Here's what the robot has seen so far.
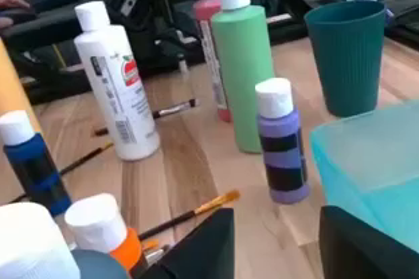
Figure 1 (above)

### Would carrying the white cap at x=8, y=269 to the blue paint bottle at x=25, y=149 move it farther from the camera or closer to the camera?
Farther.

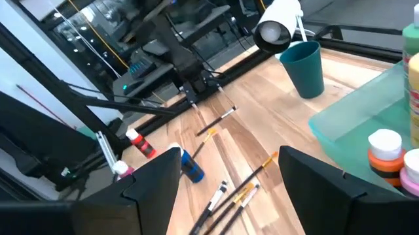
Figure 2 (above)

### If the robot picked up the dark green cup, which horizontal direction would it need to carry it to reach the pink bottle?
Left.

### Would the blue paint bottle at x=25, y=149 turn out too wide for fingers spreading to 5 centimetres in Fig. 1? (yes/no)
No.

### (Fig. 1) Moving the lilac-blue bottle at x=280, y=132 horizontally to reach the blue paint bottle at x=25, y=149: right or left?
Left.

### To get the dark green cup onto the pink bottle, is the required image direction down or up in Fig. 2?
Down.

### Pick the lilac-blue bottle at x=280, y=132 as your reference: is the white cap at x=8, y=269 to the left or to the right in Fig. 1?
Left.

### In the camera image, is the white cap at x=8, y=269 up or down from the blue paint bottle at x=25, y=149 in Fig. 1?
Down.

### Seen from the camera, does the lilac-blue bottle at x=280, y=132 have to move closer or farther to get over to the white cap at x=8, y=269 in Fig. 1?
Closer.

